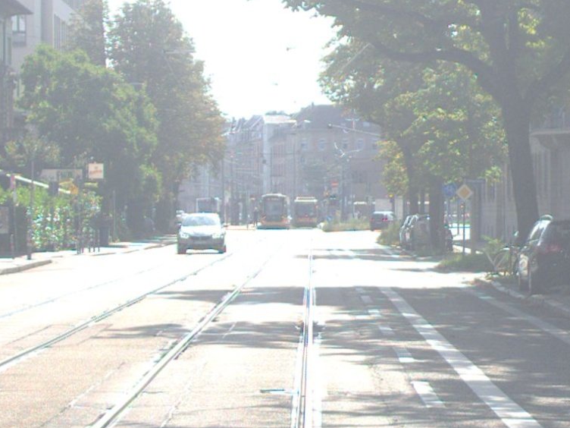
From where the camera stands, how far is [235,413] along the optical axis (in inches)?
762

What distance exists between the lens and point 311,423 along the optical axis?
18.5m

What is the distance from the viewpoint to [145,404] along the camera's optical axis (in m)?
20.5

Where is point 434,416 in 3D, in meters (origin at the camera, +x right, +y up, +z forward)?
(1.11, -1.49, 19.17)

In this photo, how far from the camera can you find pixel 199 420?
1867 centimetres

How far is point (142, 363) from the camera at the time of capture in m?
25.4

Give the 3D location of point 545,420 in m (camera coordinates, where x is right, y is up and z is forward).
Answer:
(1.90, -1.49, 18.88)

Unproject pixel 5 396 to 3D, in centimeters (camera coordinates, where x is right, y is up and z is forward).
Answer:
(-223, -144, 2080)

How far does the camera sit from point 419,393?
21.3m

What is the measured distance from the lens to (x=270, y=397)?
20636 mm

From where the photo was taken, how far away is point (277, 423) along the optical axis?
18.4m

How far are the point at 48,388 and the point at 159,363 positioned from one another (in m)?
3.86

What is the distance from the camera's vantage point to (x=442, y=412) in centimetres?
1945
